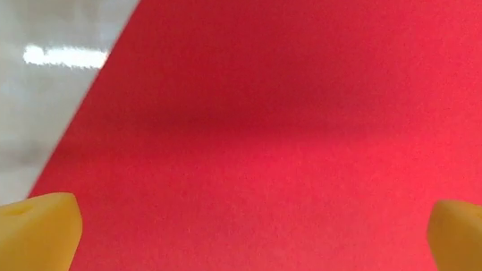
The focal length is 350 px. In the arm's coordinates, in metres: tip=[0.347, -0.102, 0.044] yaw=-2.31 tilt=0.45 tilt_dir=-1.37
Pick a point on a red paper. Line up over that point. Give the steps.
Red paper: at (323, 71)
Where the gripper would land: (230, 173)
Error right in the image ≈ 0.034 m
Error up in the image ≈ 0.036 m
Image right, in the arm's axes = (cos(yaw), sin(yaw)) = (cos(-2.31), sin(-2.31)) = (-0.674, -0.739)
Image up, in the arm's axes = (-sin(yaw), cos(yaw)) = (0.739, -0.674)
Move = error right × image right + error up × image up = 0.034 × (-0.674, -0.739) + 0.036 × (0.739, -0.674) = (0.004, -0.049) m
Goal = tip + move = (0.347, -0.102) + (0.004, -0.049) = (0.351, -0.151) m
Distance to move = √(0.004² + (-0.049)²) = 0.049 m
Lined up already (within 0.02 m)? 0.049 ≥ 0.02, so no
